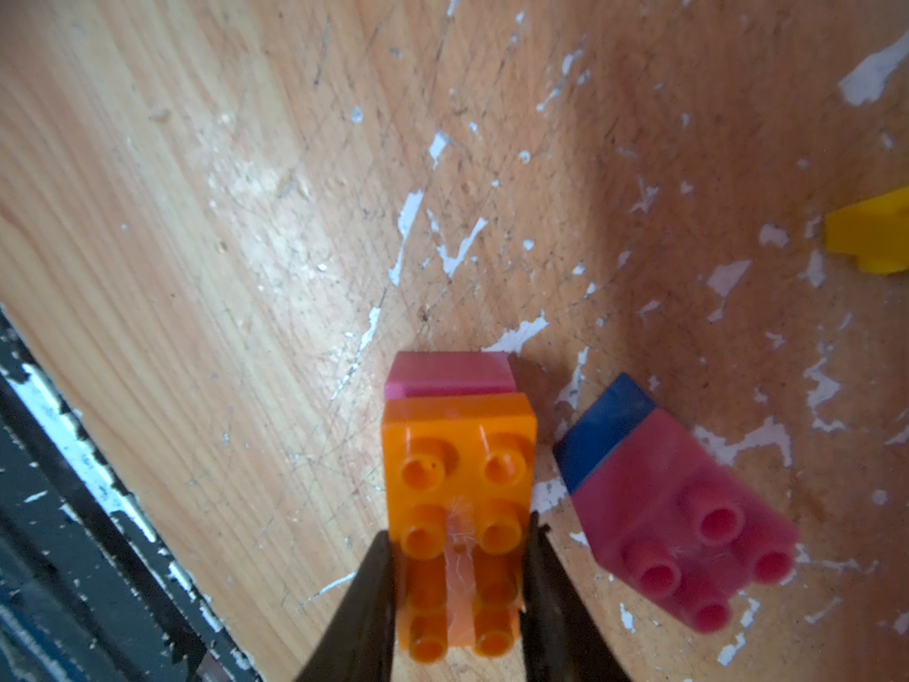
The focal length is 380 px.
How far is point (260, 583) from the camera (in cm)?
13.0
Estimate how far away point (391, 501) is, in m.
0.08
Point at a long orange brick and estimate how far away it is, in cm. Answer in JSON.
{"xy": [457, 467], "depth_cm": 8.0}
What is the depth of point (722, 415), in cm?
11.5
